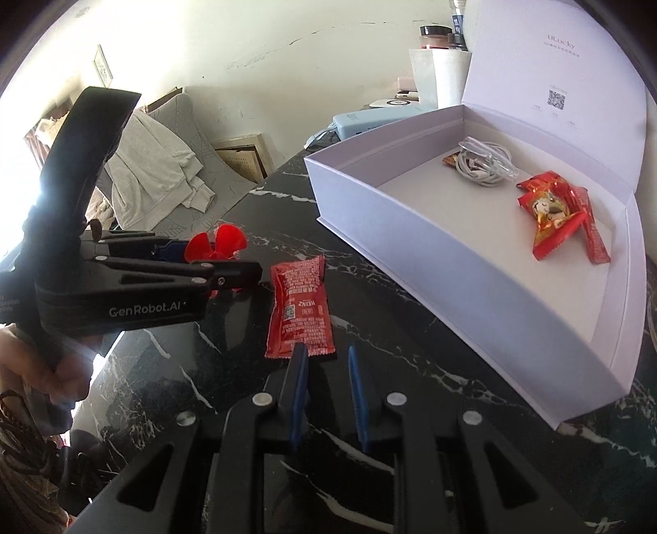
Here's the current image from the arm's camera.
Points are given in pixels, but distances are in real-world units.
| the spot at pixel 231,401 → the spot at pixel 456,226 length | 193 mm |
| the spot at pixel 456,226 distance from lens | 168 mm |
| the spot at pixel 231,401 camera distance | 129 mm |
| est. distance the spot at pixel 444,196 to the spot at pixel 166,111 | 903 mm |
| proximity winner the spot at pixel 444,196 vs the spot at pixel 166,111 | the spot at pixel 444,196 |
| the spot at pixel 275,128 depth estimate | 671 mm |
| the spot at pixel 114,240 to the spot at pixel 275,128 straight line | 717 mm |
